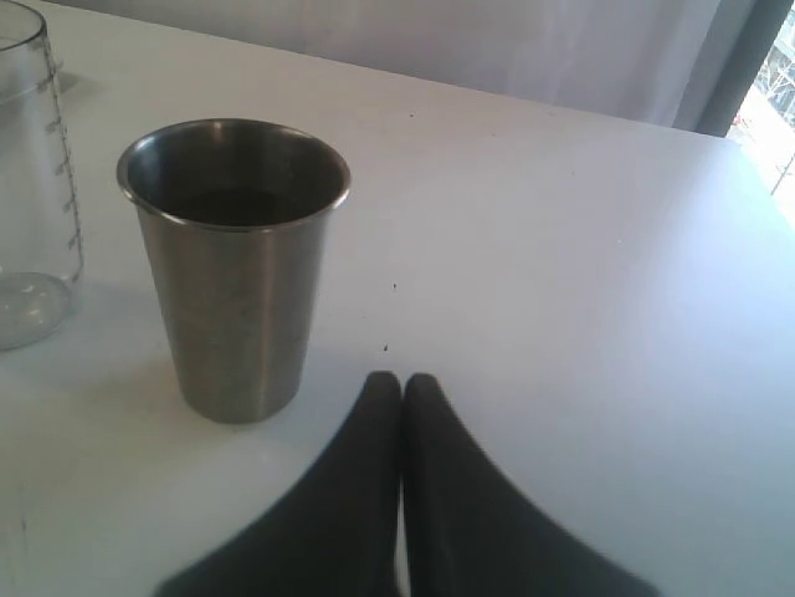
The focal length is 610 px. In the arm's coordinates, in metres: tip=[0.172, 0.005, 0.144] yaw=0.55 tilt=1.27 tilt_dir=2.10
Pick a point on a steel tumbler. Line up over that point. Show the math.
Steel tumbler: pixel (237, 261)
Where the gripper would land: below the picture
Offset right in the picture ≈ -0.055 m
Offset up in the picture ≈ 0.104 m
Picture right, in the arm's axes = (cos(yaw), sin(yaw)) = (cos(0.55), sin(0.55)) = (0.853, 0.523)
Picture up, in the arm's axes = (-sin(yaw), cos(yaw)) = (-0.523, 0.853)
Move = offset right * picture right + offset up * picture up = -0.055 * (0.853, 0.523) + 0.104 * (-0.523, 0.853) = (-0.101, 0.060) m
Goal = tip + move = (0.172, 0.005) + (-0.101, 0.060) = (0.071, 0.065) m
Length of the move = sqrt((-0.101)^2 + 0.060^2) = 0.117 m
Lined up to begin with (within 0.02 m)? 0.117 >= 0.02, so no
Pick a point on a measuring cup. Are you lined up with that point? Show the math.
Measuring cup: pixel (31, 187)
Where the gripper would land: below the picture
Offset right in the picture ≈ -0.160 m
Offset up in the picture ≈ 0.170 m
Picture right, in the arm's axes = (cos(yaw), sin(yaw)) = (cos(0.55), sin(0.55)) = (0.853, 0.523)
Picture up, in the arm's axes = (-sin(yaw), cos(yaw)) = (-0.523, 0.853)
Move = offset right * picture right + offset up * picture up = -0.160 * (0.853, 0.523) + 0.170 * (-0.523, 0.853) = (-0.225, 0.061) m
Goal = tip + move = (0.172, 0.005) + (-0.225, 0.061) = (-0.053, 0.066) m
Length of the move = sqrt((-0.225)^2 + 0.061^2) = 0.233 m
Lined up (within 0.02 m)? 0.233 >= 0.02, so no
